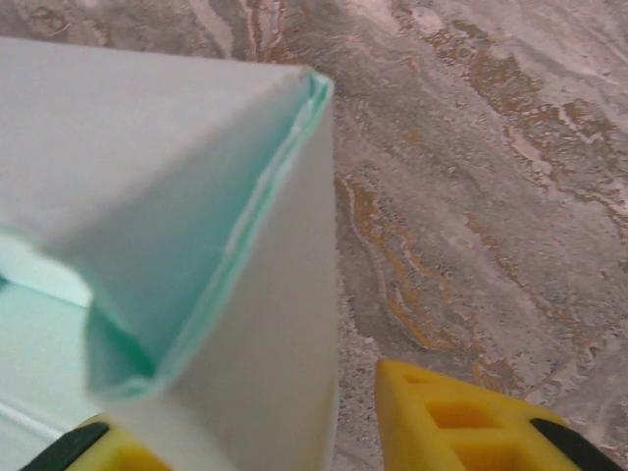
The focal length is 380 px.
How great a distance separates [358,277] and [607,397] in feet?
0.376

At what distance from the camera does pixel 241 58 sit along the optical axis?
0.646ft

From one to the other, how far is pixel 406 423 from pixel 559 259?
0.143 meters

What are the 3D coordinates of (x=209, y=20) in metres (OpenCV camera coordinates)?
(-0.056, -0.114, 0.200)

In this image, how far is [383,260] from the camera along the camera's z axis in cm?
17.3

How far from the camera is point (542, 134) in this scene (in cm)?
18.1

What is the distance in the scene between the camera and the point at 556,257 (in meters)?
0.170

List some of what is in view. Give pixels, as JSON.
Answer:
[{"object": "paper box", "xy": [147, 157]}]

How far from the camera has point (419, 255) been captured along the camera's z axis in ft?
0.567

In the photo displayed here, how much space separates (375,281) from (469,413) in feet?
0.331

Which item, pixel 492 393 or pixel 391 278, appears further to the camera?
pixel 391 278

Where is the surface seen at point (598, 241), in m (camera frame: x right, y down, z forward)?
(0.127, 0.003, 0.171)

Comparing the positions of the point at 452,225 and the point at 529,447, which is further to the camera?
the point at 452,225

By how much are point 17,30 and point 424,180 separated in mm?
228

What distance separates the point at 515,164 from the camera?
17.9cm

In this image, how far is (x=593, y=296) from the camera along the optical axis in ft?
0.546

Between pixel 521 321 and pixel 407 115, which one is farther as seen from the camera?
pixel 407 115

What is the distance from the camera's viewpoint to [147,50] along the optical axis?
198mm
